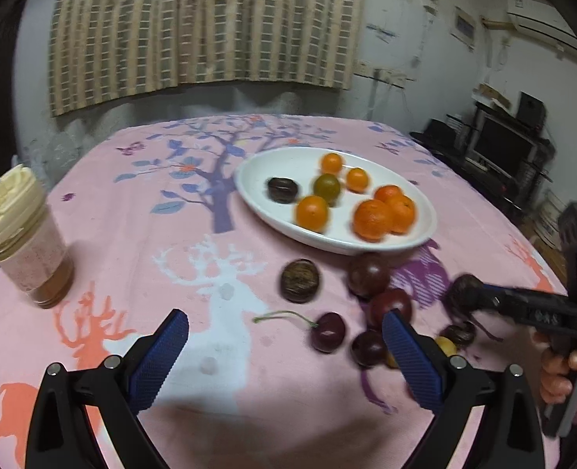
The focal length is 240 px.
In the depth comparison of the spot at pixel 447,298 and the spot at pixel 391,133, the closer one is the spot at pixel 447,298.
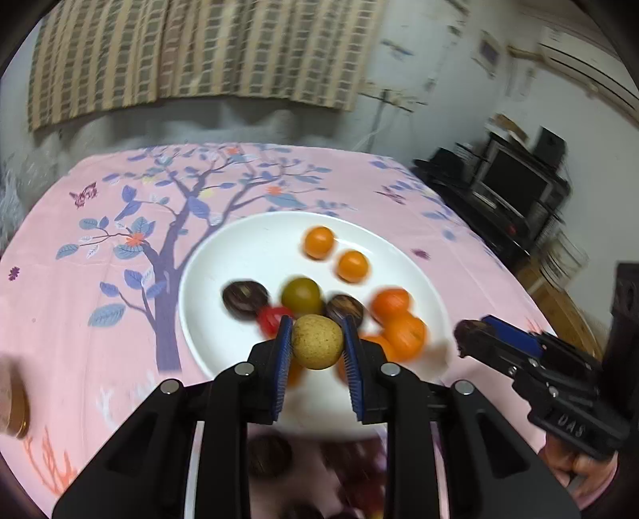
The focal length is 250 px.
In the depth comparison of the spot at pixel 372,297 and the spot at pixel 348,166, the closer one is the spot at pixel 372,297.
